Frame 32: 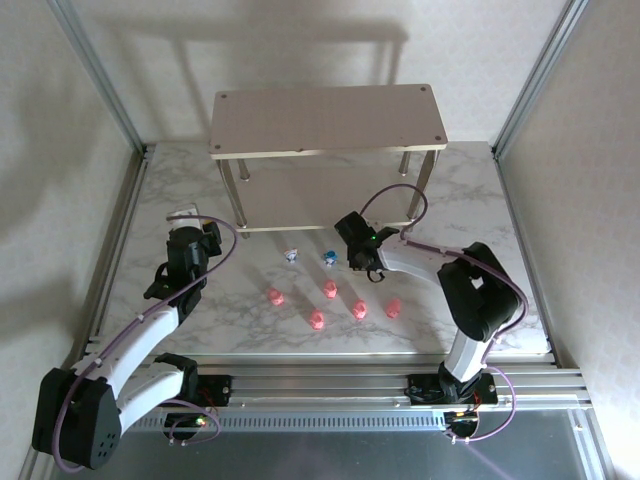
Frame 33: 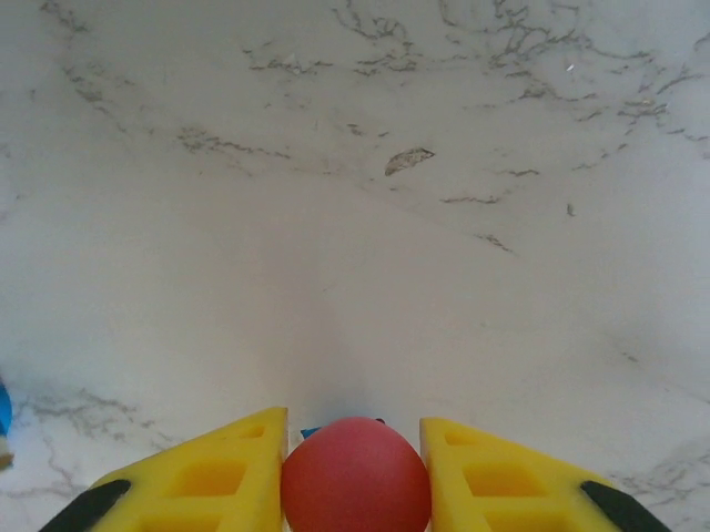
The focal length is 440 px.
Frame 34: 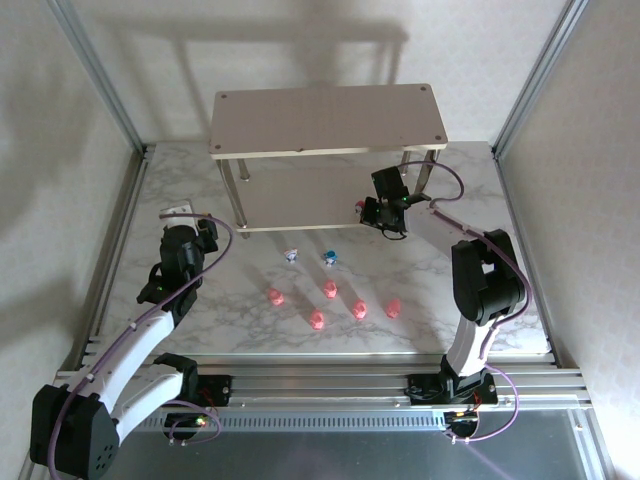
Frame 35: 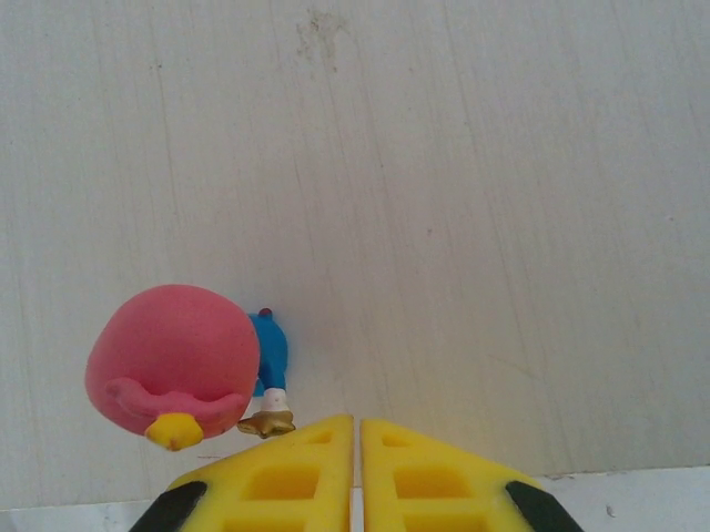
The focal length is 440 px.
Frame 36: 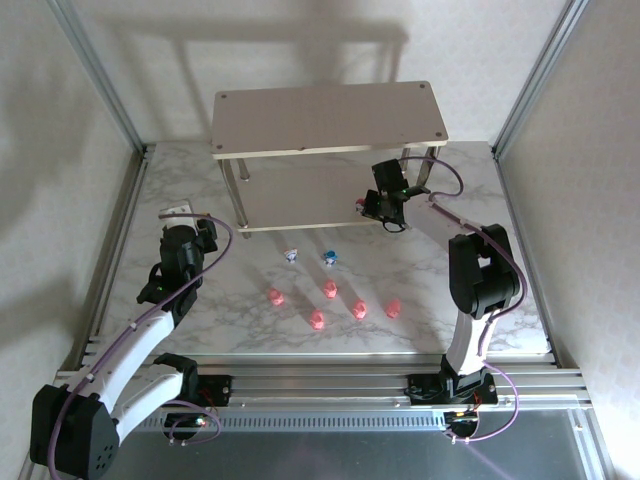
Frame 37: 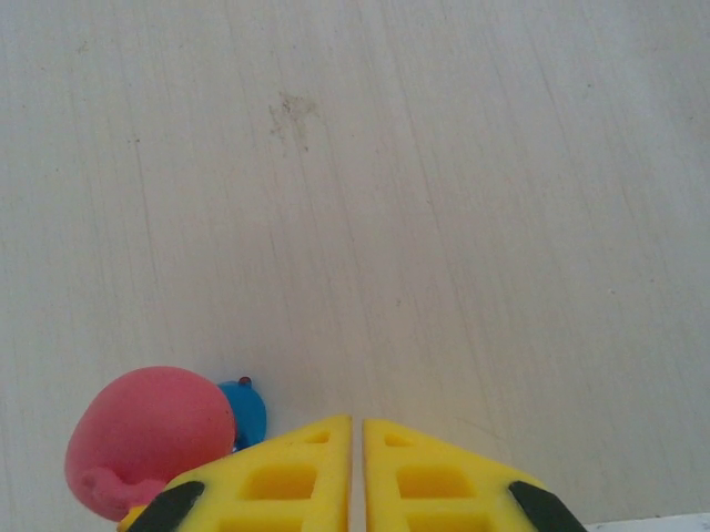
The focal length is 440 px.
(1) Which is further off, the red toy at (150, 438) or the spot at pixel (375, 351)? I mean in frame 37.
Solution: the spot at pixel (375, 351)
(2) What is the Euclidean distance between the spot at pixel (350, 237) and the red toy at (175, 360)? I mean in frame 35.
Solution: 4.9 cm
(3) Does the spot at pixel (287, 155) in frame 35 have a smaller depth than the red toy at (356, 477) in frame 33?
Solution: no
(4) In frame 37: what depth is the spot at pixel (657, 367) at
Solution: 9.0 cm
